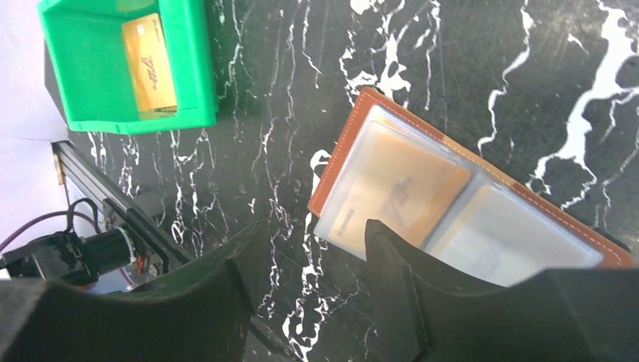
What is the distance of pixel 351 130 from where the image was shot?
219 mm

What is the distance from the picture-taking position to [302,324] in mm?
309

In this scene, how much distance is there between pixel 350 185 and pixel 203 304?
0.487 feet

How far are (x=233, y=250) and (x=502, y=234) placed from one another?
0.135 m

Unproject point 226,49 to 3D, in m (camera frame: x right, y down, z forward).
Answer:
(-0.080, -0.115, 0.277)

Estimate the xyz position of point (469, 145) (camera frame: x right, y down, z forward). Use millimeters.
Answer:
(82, -21, 177)

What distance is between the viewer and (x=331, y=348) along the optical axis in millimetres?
293

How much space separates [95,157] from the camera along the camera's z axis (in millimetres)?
543

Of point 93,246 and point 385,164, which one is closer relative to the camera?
point 385,164

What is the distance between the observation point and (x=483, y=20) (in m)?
0.158

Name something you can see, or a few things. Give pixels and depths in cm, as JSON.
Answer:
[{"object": "credit cards", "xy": [399, 188], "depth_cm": 19.3}]

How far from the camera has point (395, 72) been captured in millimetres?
192

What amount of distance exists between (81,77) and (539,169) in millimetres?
403

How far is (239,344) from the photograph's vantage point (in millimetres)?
93

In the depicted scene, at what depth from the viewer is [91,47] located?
0.330 metres

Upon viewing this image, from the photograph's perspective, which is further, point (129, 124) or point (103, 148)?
point (103, 148)

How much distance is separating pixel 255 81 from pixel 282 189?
9.2cm

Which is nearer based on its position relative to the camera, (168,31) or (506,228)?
(506,228)
